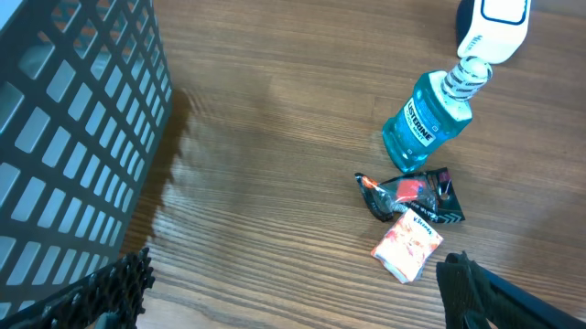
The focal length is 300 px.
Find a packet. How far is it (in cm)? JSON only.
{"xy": [412, 240], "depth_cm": 34.8}
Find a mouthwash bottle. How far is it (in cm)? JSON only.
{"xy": [434, 115], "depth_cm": 31.6}
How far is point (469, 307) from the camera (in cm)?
8.0
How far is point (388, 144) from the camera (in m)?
0.415
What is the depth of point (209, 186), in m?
0.388
